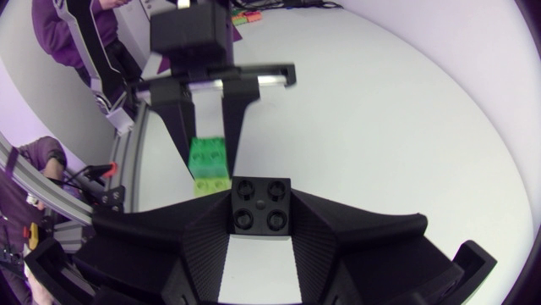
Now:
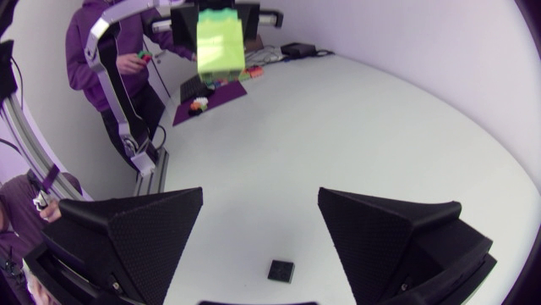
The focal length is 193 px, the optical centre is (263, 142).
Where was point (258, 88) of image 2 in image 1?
[254, 34]
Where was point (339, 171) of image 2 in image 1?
[347, 142]
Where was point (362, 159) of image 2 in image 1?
[373, 131]
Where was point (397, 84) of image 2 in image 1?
[411, 53]
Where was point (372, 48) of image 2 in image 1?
[387, 10]
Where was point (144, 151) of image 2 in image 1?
[120, 106]
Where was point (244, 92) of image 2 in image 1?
[239, 37]
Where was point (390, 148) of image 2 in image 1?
[404, 124]
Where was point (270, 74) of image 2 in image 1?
[269, 20]
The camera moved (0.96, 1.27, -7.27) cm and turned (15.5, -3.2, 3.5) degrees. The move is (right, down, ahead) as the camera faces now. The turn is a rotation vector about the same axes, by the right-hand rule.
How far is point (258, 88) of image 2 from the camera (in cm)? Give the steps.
Same point in image 1: (254, 34)
Lens distortion: too large to triangulate
Depth by eye ≈ 79.0 cm
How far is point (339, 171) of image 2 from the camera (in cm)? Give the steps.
Same point in image 1: (347, 142)
Lens distortion: too large to triangulate
Depth by eye ≈ 35.3 cm
